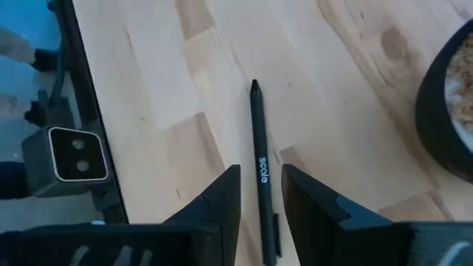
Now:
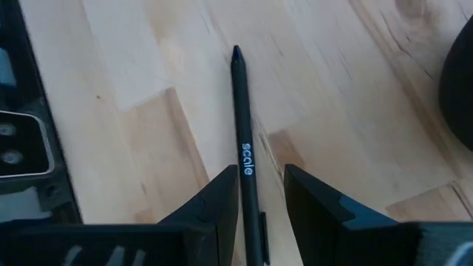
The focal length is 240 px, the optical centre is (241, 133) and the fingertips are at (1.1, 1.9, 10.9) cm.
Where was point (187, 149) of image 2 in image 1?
[214, 161]
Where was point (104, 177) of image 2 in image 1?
[146, 183]
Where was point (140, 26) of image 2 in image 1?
[177, 64]
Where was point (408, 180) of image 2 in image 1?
[394, 188]
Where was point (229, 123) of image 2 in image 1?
[248, 141]
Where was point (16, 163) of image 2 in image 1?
[85, 170]
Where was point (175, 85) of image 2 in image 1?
[204, 110]
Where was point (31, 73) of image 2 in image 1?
[90, 100]
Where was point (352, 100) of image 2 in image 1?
[347, 122]
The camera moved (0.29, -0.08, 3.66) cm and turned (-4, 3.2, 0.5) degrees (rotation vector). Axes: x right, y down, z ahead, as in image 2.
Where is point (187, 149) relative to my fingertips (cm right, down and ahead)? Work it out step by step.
Match in image 1: (214, 161)
Lens distortion: small
Corrected for the turn = (214, 161) rotated by (4, -3.2, -0.5) degrees = (201, 145)
Disparity in x = 201 - 187 = 14 px
Pixels from centre = 201 - 241 = -40 px
Depth = (focal length · move right - pixels from centre · move ahead) / disparity = (240 · 0.29 - (-40) · 3.66) / 14 = (69.6 - (-146.4)) / 14 = 216 / 14 = 15.4 cm
Right of the camera = (x - centre x) · depth / focal length = (187 - 241) · 15.4 / 240 = -3.5 cm
Down from the camera = (y - centre y) · depth / focal length = (149 - 133) · 15.4 / 240 = 1.0 cm
Offset = (right, down, depth) - fingertips = (-3.5, 1.0, 15.4) - (1.1, 1.9, 10.9) = (-4.6, -0.9, 4.5) cm
Would closing now pinch that exact spot? no
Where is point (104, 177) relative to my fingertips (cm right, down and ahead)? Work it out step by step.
Match in image 1: (146, 183)
Lens distortion: small
Corrected for the turn = (146, 183) rotated by (4, -3.2, -0.5) degrees = (132, 168)
Disparity in x = 132 - 104 = 28 px
Pixels from centre = 132 - 241 = -109 px
Depth = (focal length · move right - pixels from centre · move ahead) / disparity = (240 · 0.29 - (-109) · 3.66) / 28 = (69.6 - (-398.94)) / 28 = 468.54 / 28 = 16.7 cm
Right of the camera = (x - centre x) · depth / focal length = (104 - 241) · 16.7 / 240 = -9.5 cm
Down from the camera = (y - centre y) · depth / focal length = (177 - 133) · 16.7 / 240 = 3.1 cm
Offset = (right, down, depth) - fingertips = (-9.5, 3.1, 16.7) - (1.1, 1.9, 10.9) = (-10.6, 1.2, 5.8) cm
Would closing now pinch that exact spot? no
